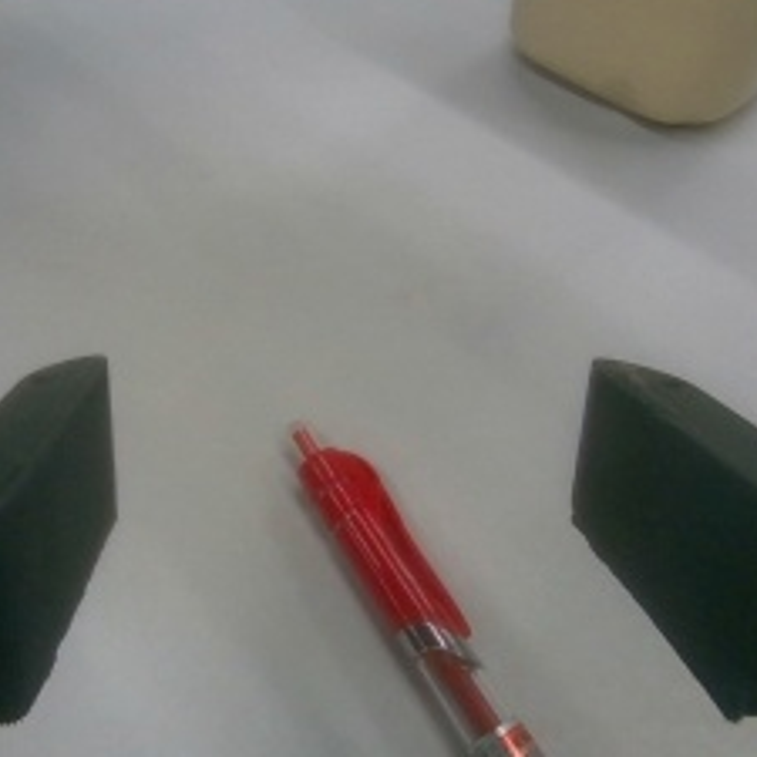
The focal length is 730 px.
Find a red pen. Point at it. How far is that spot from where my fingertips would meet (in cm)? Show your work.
Where the fingertips would meet: pixel (335, 396), depth ≈ 11.2 cm
Red pen: pixel (418, 614), depth ≈ 14.8 cm
Ahead = object depth - fingertip depth = 14.8 - 11.2 = 3.6 cm
Right of the fingertips ≈ 2.0 cm
Down from the fingertips ≈ 4.6 cm
Total distance = √(ahead² + right² + down²) = √(3.6² + 2.0² + 4.6²) = 6.2 cm
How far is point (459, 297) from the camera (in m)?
0.205
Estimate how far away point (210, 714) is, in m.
0.148
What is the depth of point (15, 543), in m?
0.066
